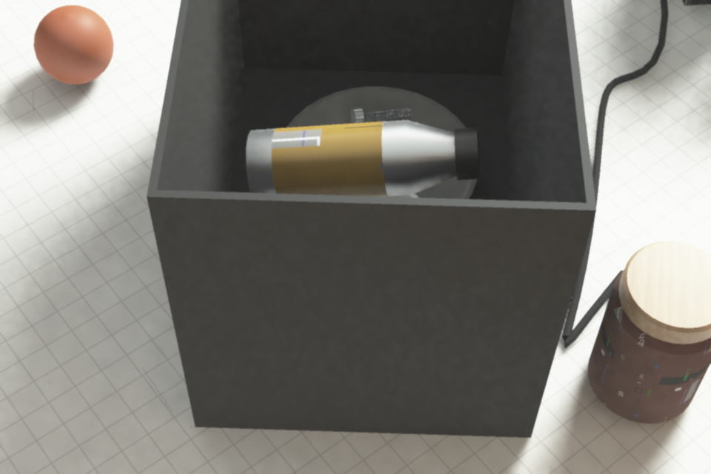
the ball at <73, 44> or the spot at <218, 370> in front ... the spot at <218, 370>
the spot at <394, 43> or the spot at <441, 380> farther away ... the spot at <394, 43>
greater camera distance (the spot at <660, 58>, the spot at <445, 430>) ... the spot at <660, 58>
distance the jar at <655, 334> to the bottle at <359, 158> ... 7.5 inches
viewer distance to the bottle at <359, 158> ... 26.3 inches
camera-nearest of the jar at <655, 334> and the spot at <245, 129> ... the jar at <655, 334>
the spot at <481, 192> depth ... 31.6 inches
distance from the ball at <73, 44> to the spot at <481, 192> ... 11.9 inches
